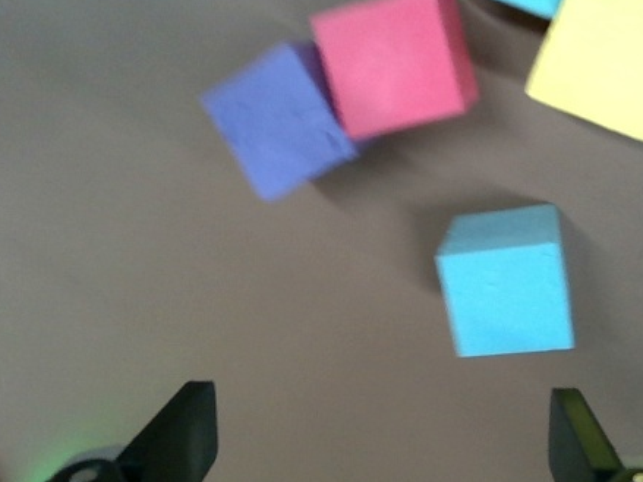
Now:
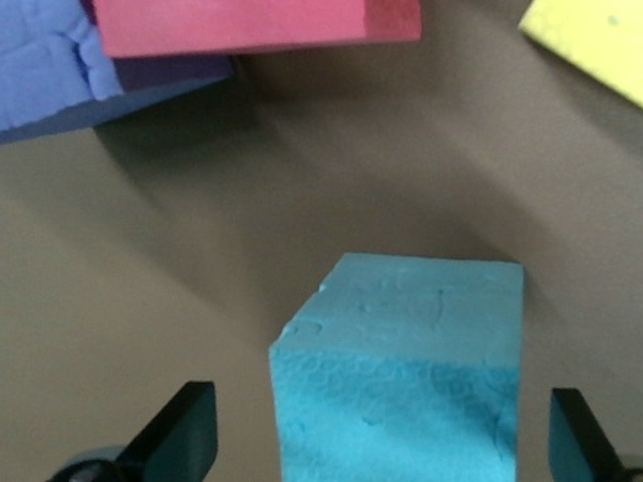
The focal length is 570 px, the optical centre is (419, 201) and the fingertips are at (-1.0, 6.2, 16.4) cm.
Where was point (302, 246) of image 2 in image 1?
[431, 217]
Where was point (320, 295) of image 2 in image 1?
[451, 235]
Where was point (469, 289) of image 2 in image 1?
[526, 219]
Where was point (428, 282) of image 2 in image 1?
[504, 220]
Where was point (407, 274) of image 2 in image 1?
[492, 219]
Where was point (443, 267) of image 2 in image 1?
[510, 212]
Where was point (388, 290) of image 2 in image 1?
[485, 227]
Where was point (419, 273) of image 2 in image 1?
[498, 217]
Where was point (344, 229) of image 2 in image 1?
[452, 206]
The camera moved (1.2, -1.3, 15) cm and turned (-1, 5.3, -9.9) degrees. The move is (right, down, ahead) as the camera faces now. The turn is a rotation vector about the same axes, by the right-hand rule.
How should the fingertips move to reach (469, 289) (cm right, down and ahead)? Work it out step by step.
Match in image 1: (526, 219)
Lens distortion: small
Without the rotation = (526, 219) rotated by (1, -5.3, 9.9) degrees = (469, 222)
Parallax in y = 222 - 289 = -67 px
Pixels from centre = 222 - 201 = 21 px
Depth = (focal length * move down - pixels from centre * move ahead) / parallax = (570 * (-1.3) - 21 * 15) / (-67) = (-741 - 315) / (-67) = -1056 / (-67) = 15.8 cm
Right of the camera = (x - centre x) * depth / focal length = (469 - 419) * 15.8 / 570 = 1.4 cm
Down from the camera = (y - centre y) * depth / focal length = (289 - 201) * 15.8 / 570 = 2.4 cm
From the fingertips = (right, down, depth) - fingertips = (1.4, 2.4, 15.8) - (-1.0, 6.2, 16.4) = (2.4, -3.8, -0.6) cm
Between the fingers? no
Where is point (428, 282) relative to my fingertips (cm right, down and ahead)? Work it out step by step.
Match in image 1: (504, 220)
Lens distortion: small
Without the rotation = (504, 220) rotated by (1, -5.3, 9.9) degrees = (447, 220)
Parallax in y = 220 - 282 = -62 px
Pixels from centre = 220 - 201 = 19 px
Depth = (focal length * move down - pixels from centre * move ahead) / parallax = (570 * (-1.3) - 19 * 15) / (-62) = (-741 - 285) / (-62) = -1026 / (-62) = 16.5 cm
Right of the camera = (x - centre x) * depth / focal length = (428 - 419) * 16.5 / 570 = 0.3 cm
Down from the camera = (y - centre y) * depth / focal length = (282 - 201) * 16.5 / 570 = 2.3 cm
From the fingertips = (right, down, depth) - fingertips = (0.3, 2.3, 16.5) - (-1.0, 6.2, 16.4) = (1.3, -3.9, 0.1) cm
Between the fingers? no
